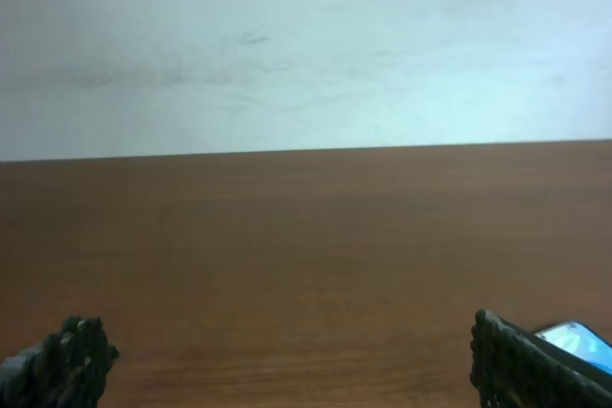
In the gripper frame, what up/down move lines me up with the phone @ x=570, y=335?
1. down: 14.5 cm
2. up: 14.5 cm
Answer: 1.
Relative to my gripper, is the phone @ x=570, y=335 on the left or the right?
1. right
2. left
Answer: 1.
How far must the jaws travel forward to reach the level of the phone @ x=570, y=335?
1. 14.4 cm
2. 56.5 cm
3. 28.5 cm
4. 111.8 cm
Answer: 1.
